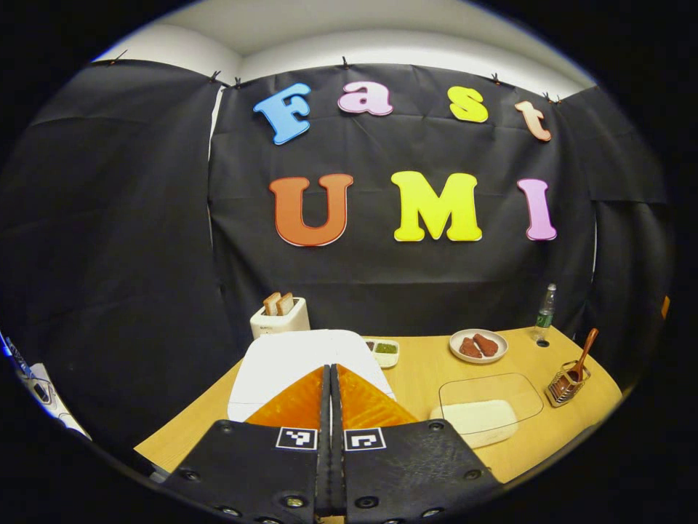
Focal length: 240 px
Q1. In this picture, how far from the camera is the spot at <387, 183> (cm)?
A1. 76.5 cm

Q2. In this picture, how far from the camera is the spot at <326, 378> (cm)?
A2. 11.8 cm

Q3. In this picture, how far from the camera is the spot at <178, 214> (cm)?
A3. 66.9 cm

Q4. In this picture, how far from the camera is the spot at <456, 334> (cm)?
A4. 66.8 cm

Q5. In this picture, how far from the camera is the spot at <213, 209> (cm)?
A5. 80.9 cm

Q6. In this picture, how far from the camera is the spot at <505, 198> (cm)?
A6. 70.0 cm

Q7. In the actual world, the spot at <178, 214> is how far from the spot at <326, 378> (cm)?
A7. 86.9 cm

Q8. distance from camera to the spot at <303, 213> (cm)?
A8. 81.1 cm

